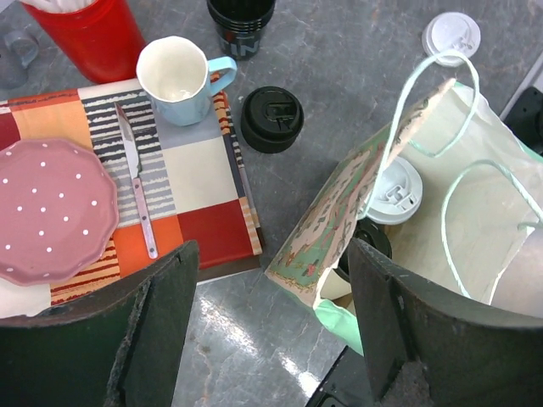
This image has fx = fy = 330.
width across the black lid at pixel [272, 112] (m)	0.088
distance from the black lid at pixel [272, 112] to the white lid at pixel [453, 30] (m)	0.351
